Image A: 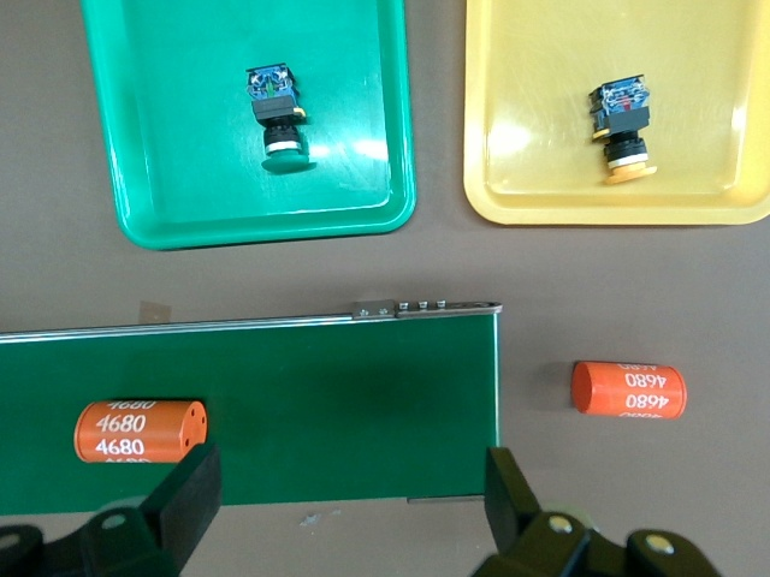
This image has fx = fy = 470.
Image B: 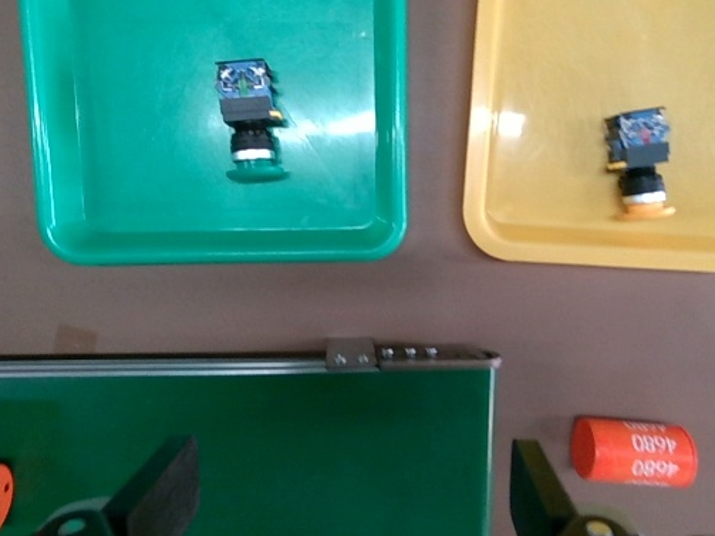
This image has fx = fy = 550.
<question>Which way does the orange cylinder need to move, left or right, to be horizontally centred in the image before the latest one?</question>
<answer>Right</answer>
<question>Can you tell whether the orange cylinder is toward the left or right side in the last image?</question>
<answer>Right</answer>
